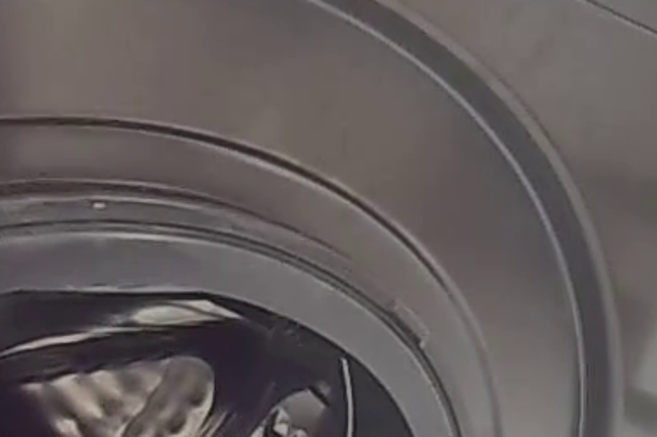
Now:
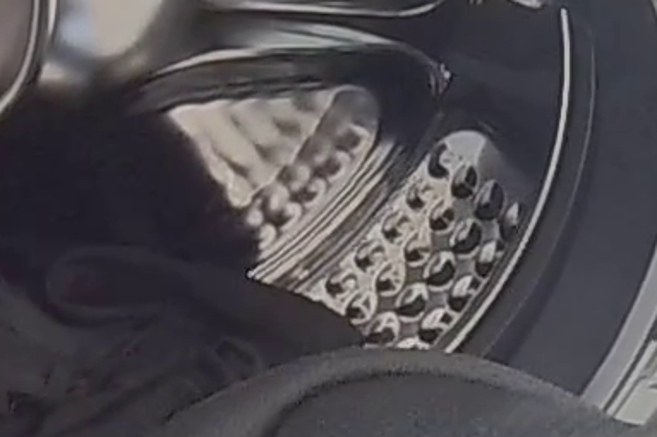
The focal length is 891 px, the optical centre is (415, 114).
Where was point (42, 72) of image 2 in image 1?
out of view
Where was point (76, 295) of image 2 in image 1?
out of view
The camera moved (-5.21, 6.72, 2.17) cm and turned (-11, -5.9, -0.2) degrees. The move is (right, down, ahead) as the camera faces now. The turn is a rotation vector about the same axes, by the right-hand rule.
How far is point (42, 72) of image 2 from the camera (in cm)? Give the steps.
Match in image 1: out of view, so can't triangulate
Depth by eye: about 45.4 cm
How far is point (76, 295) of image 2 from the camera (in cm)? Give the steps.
Match in image 1: out of view, so can't triangulate
Depth by eye: about 41.7 cm
